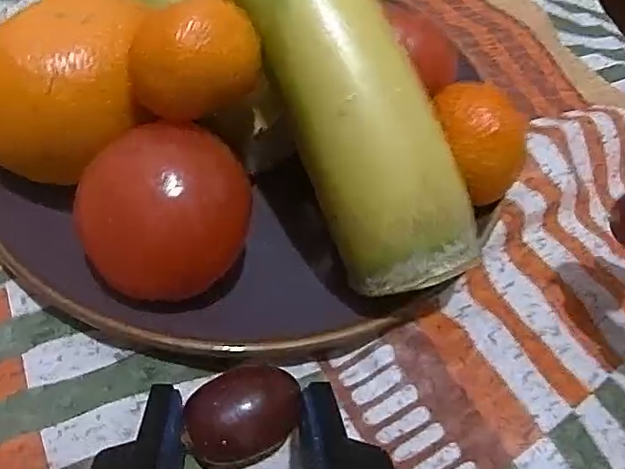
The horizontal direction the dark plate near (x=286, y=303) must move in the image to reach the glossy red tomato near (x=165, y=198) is left.
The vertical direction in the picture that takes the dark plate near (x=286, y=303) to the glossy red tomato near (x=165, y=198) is up.
